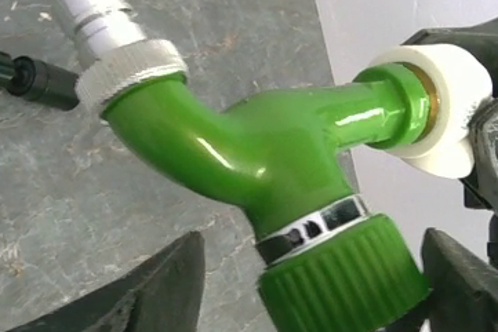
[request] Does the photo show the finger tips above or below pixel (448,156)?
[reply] below
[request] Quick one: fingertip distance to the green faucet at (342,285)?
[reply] 0.038 m
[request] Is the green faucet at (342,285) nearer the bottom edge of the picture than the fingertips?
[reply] yes
